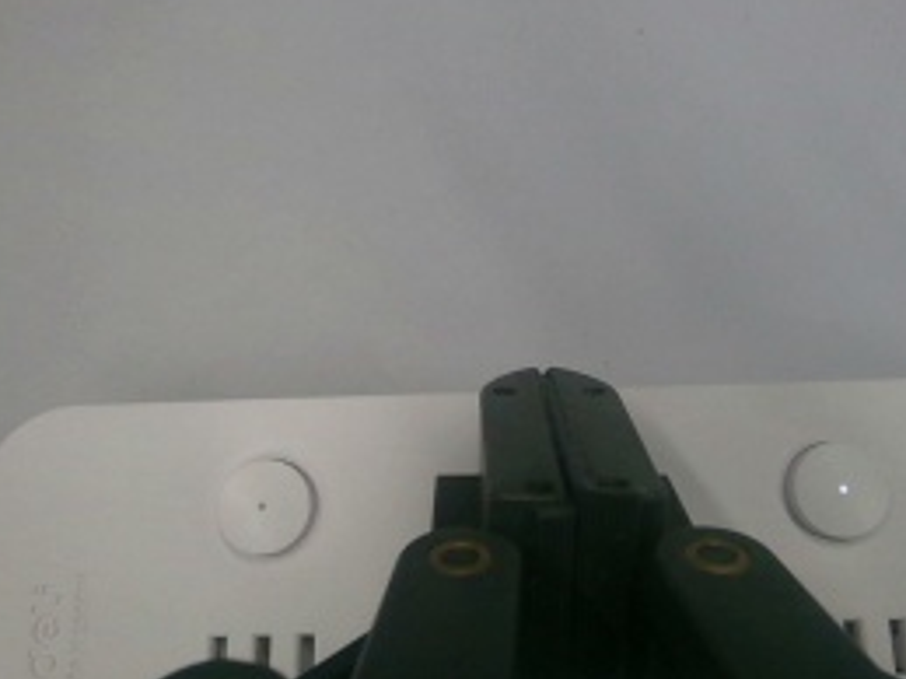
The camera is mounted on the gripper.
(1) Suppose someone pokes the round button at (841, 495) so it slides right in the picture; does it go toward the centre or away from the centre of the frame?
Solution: Away from the centre
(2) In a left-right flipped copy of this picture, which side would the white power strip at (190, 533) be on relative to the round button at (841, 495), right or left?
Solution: Right
